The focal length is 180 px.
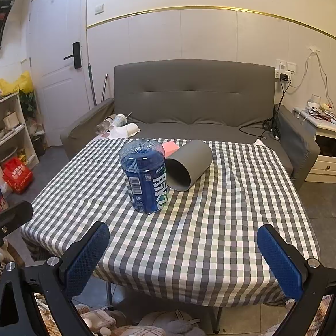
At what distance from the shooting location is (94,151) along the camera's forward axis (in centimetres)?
51.1

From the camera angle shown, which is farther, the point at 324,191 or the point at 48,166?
the point at 48,166

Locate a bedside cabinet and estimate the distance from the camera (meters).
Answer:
(331, 145), 0.911 meters

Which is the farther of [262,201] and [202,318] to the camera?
[202,318]

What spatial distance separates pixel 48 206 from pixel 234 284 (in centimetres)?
38.1

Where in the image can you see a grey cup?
[188,164]

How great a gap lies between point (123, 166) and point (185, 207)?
129mm

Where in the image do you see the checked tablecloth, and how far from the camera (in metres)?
(212,218), 0.279 metres

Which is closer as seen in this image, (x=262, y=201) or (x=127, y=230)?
(x=127, y=230)

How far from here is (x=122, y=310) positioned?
0.53 metres

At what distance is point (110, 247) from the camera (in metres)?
0.24

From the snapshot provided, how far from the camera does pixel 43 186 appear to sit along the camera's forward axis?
124.0cm

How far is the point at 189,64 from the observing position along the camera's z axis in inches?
40.74

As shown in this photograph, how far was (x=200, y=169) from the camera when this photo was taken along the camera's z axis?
33.4 cm

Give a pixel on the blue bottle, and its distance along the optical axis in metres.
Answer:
[144, 176], 0.254 metres

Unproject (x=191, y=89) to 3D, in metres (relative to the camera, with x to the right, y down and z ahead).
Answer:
(0.151, -0.522, 1.100)

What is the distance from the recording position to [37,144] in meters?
1.64

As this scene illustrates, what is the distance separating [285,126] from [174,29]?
1.00m

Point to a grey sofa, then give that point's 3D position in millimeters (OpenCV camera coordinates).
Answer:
[195, 105], at (180, -419, 1135)

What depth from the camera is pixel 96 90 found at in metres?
1.37

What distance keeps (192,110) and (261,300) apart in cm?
113.1

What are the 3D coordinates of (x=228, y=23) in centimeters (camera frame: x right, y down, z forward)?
(38.5, -99.8, 86.8)
